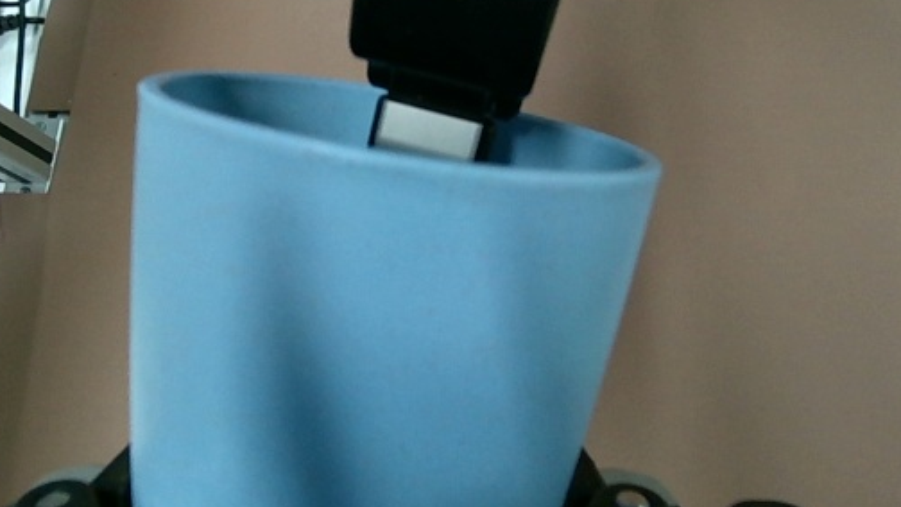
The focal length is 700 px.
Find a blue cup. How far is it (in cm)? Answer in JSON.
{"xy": [373, 332], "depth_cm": 8.1}
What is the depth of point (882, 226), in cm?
52.4
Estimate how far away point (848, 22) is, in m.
0.581
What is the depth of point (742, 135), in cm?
55.5
